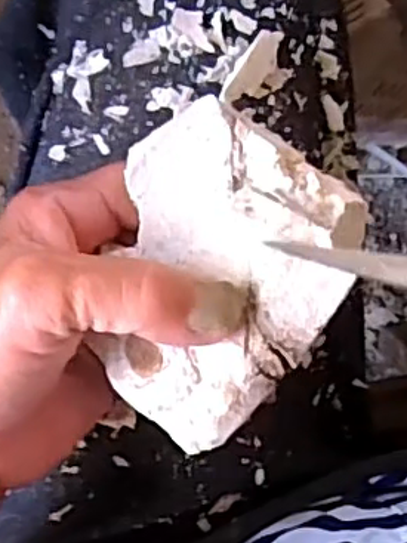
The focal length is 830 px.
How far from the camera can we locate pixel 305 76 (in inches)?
11.37

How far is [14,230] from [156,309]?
0.06 meters

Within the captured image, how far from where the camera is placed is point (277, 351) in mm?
235

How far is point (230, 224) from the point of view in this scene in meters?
0.24

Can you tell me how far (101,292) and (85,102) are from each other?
92mm

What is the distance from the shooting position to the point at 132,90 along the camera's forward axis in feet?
0.91

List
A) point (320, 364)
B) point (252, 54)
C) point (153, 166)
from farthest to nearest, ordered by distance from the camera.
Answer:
point (320, 364) > point (252, 54) > point (153, 166)

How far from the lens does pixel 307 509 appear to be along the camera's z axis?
1.046 feet

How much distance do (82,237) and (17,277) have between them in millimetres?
39

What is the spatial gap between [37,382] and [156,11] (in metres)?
0.13

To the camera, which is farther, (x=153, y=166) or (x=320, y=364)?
(x=320, y=364)

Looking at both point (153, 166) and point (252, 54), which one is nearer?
point (153, 166)

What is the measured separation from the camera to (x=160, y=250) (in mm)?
250

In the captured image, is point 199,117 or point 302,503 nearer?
point 199,117

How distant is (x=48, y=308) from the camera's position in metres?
0.22

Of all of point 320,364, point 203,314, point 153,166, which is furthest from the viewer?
point 320,364

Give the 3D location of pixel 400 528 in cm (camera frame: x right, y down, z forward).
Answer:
(7.1, 9.2, 29.4)

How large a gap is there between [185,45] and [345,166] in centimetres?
8.2

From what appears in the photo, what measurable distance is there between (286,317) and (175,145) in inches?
2.39

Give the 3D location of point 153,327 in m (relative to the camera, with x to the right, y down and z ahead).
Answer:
(-0.014, 0.015, 0.224)

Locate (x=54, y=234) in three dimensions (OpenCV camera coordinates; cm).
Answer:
(-4.4, -1.1, 24.4)

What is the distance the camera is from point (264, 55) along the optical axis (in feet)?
0.90

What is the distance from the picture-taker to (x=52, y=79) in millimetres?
293
